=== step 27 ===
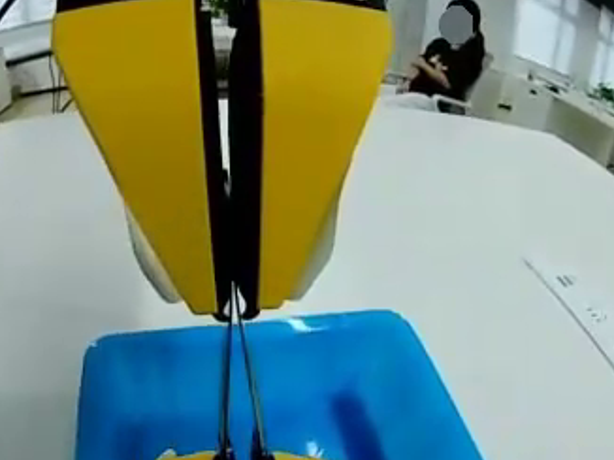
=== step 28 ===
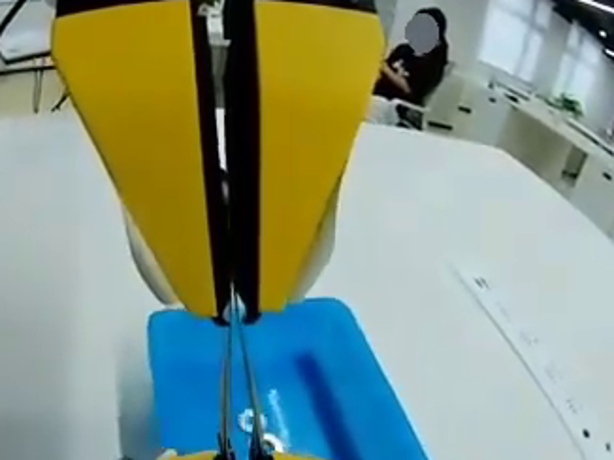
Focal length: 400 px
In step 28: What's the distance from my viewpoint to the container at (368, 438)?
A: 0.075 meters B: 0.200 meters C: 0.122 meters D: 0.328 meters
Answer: B
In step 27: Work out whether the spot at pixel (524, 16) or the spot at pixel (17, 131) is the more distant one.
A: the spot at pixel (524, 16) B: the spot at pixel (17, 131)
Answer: A
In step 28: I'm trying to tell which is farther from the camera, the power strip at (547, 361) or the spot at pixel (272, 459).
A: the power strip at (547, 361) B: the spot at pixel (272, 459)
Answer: A
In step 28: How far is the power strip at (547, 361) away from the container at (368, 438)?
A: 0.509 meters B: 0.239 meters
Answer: B
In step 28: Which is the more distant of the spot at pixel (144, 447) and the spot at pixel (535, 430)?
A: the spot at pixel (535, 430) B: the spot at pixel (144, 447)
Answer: A
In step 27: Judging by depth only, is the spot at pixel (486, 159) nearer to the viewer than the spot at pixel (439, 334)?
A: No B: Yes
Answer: A
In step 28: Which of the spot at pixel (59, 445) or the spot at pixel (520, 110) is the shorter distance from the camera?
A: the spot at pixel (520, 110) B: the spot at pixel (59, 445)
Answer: B
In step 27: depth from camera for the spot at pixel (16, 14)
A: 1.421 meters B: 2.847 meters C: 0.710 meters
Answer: B
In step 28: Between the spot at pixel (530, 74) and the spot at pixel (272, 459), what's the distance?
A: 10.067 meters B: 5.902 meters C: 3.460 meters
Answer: B
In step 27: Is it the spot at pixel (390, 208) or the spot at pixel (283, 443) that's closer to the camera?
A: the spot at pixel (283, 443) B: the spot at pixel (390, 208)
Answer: A
